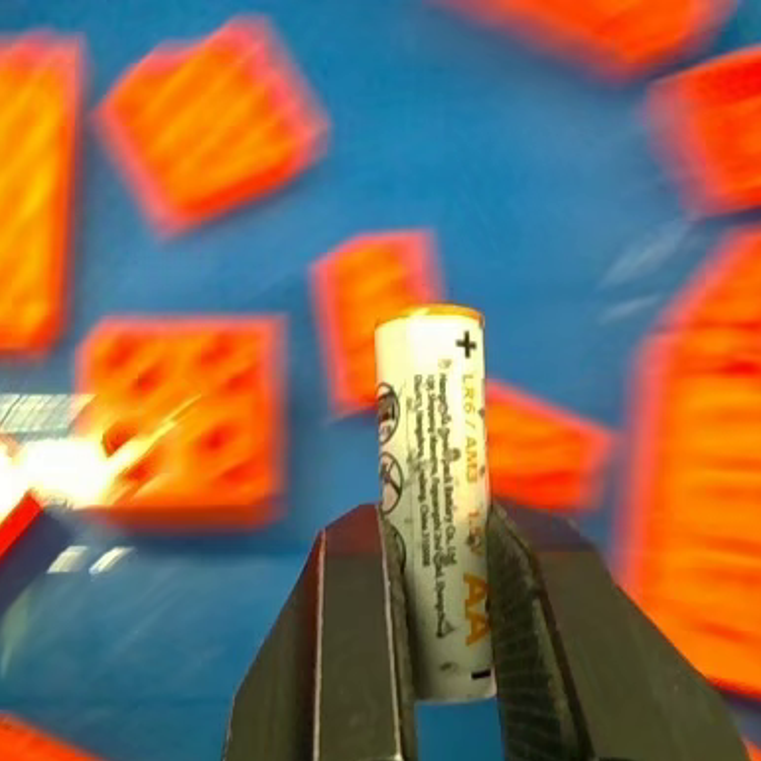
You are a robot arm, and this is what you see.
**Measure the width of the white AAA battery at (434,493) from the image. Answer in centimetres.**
about 1.3 centimetres

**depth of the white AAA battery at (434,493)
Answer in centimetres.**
about 9.3 centimetres

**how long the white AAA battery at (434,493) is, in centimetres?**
about 4.8 centimetres

